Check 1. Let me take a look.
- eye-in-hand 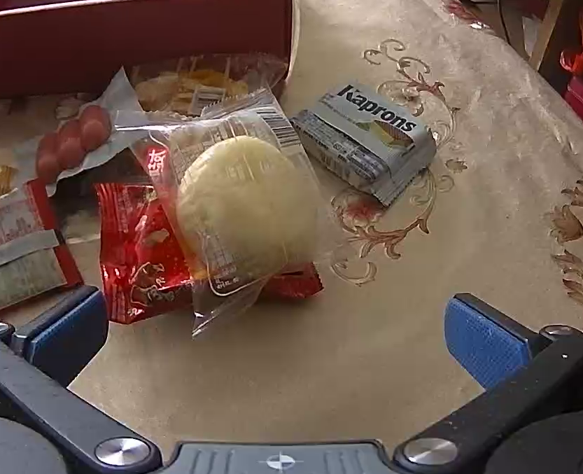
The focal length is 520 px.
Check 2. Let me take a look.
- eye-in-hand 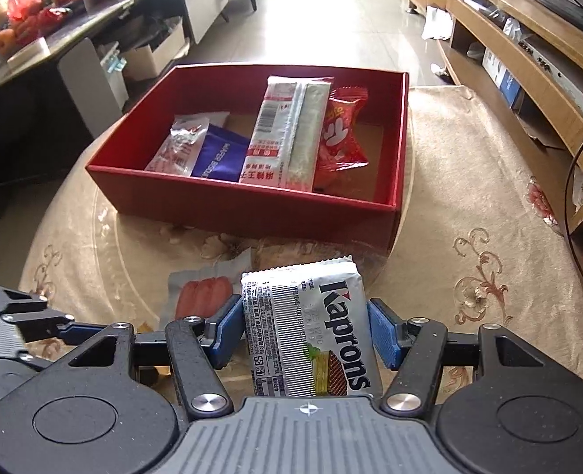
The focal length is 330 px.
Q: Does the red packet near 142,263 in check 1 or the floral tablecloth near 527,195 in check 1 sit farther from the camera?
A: Farther: the floral tablecloth
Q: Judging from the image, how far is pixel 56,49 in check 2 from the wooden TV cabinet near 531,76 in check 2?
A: Around 31.2 in, point to point.
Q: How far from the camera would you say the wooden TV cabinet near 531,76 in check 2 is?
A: Its depth is about 15.5 in.
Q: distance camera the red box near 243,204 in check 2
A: The red box near 243,204 in check 2 sits about 9.4 in away.
